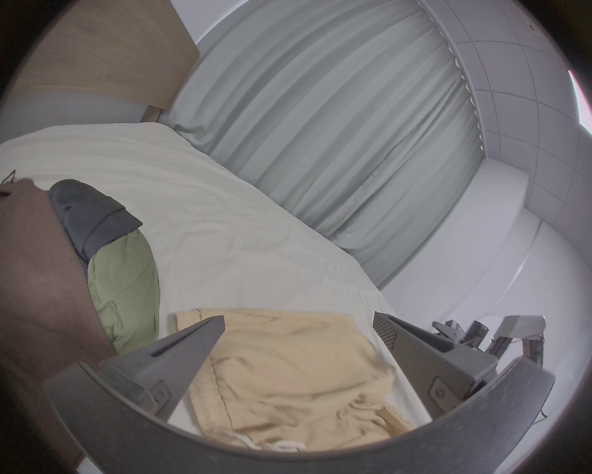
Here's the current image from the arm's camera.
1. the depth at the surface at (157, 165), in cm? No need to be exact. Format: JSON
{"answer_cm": 34}
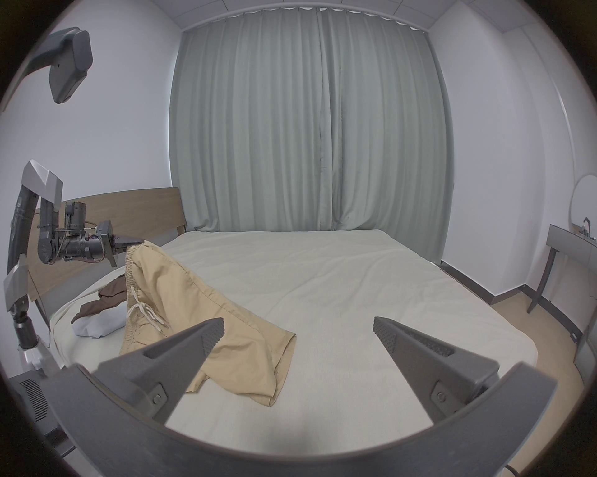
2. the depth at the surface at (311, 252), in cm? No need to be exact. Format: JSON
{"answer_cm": 96}
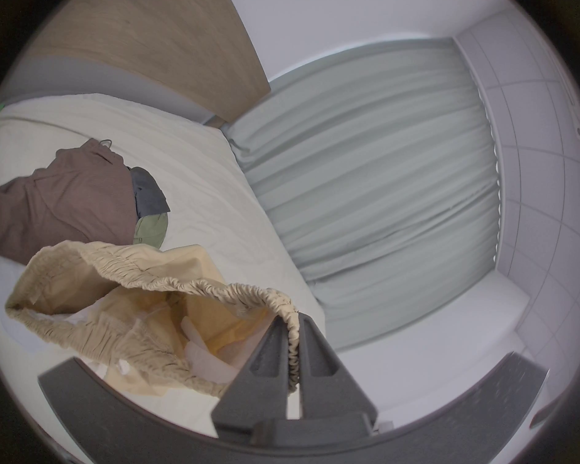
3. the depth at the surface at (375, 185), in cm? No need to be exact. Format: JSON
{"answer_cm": 112}
